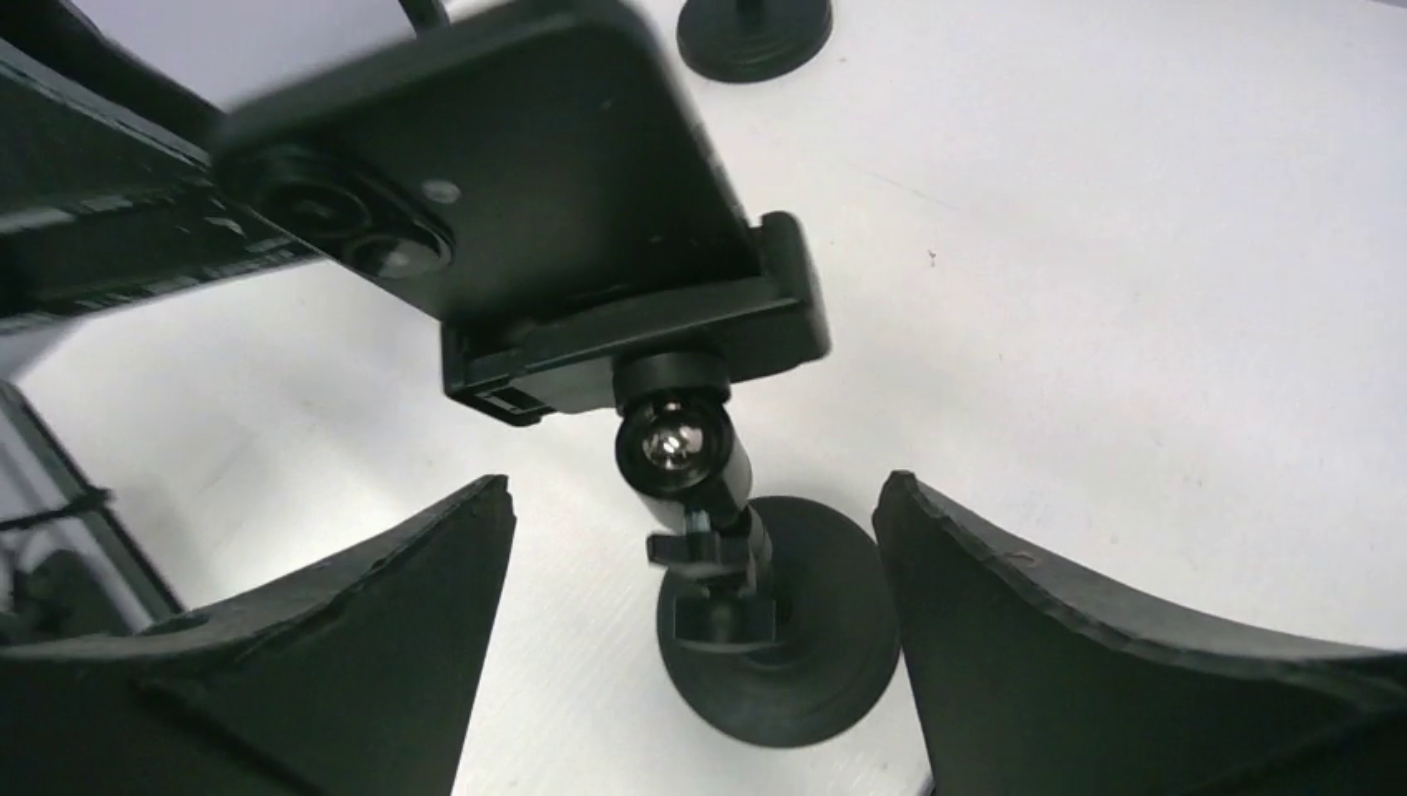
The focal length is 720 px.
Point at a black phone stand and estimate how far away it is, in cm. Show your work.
Position in the image: (749, 40)
Endpoints: (677, 41), (827, 41)
Size in the image = 827 - 677 = 150 px
Physical size: about 10.7 cm
Depth = focal length * physical size / size in the image = 720 * 10.7 / 150 = 51.4 cm
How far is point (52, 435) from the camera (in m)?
0.482
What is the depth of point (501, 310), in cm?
15.3
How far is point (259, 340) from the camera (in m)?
0.480
